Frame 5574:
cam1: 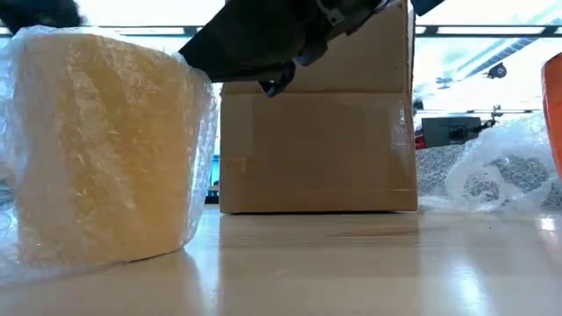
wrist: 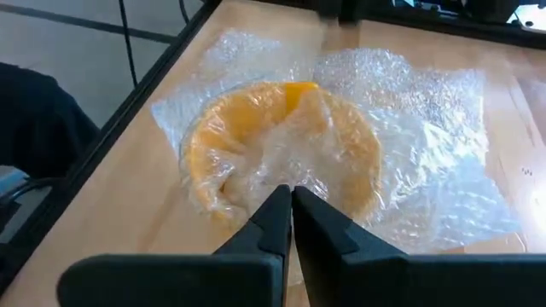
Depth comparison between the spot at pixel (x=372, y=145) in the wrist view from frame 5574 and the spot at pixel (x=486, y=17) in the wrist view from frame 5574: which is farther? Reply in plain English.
It's the spot at pixel (x=486, y=17) in the wrist view from frame 5574.
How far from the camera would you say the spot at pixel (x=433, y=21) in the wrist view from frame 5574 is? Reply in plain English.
I'd estimate 0.352 metres.
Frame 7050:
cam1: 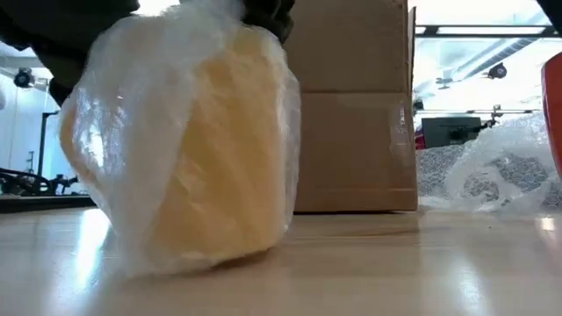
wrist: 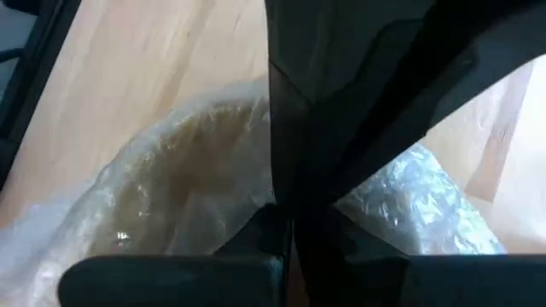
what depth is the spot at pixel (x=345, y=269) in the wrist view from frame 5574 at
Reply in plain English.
0.055 metres or so.
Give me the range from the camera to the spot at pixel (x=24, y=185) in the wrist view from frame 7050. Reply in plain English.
The depth is 0.118 metres.
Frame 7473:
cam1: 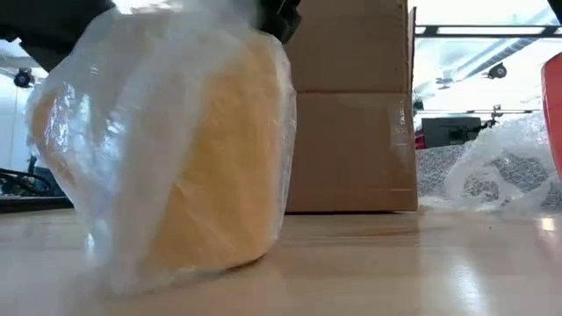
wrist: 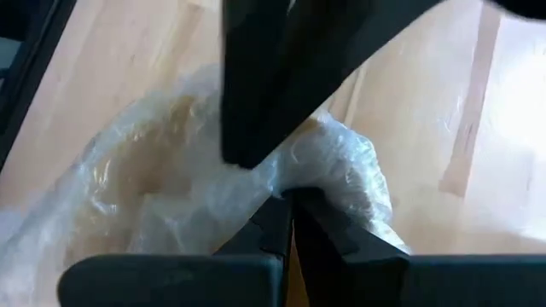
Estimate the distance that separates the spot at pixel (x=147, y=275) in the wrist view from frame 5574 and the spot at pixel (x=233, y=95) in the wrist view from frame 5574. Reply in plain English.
Roughly 0.188 metres in a straight line.
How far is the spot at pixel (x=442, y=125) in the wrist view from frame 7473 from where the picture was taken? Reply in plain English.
Somewhere near 0.142 metres.
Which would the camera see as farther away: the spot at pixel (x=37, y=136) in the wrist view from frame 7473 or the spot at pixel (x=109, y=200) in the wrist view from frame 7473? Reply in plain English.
Farther: the spot at pixel (x=37, y=136) in the wrist view from frame 7473
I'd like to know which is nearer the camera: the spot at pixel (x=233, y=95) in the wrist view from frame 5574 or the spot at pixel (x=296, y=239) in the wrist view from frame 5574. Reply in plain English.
Going with the spot at pixel (x=296, y=239) in the wrist view from frame 5574.
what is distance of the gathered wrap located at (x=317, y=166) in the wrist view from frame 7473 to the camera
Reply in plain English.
0.096 metres.
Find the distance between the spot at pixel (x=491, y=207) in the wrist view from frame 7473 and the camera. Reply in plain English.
The spot at pixel (x=491, y=207) in the wrist view from frame 7473 sits about 0.147 metres away.
